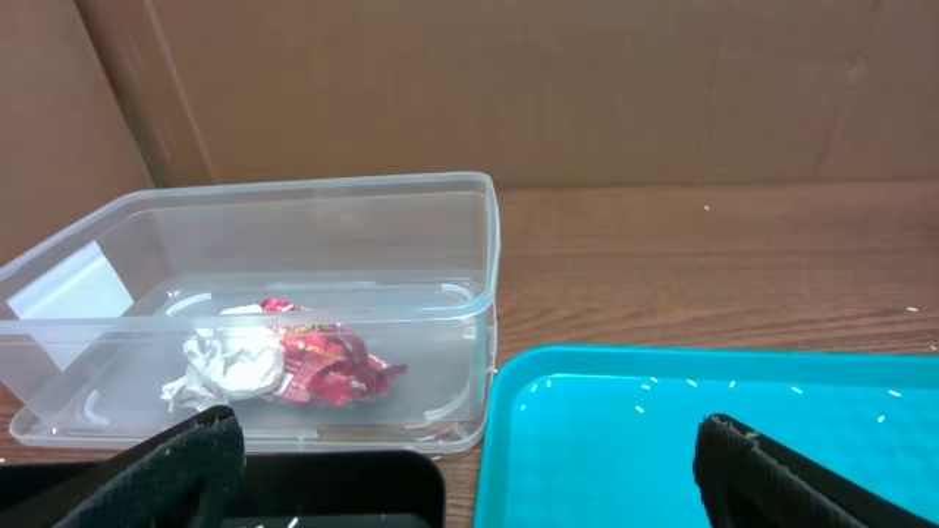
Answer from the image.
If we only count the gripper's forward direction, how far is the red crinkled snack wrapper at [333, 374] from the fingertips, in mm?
145 mm
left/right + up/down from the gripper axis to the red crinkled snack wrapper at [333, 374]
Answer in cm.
left 7.7 cm and down 10.3 cm
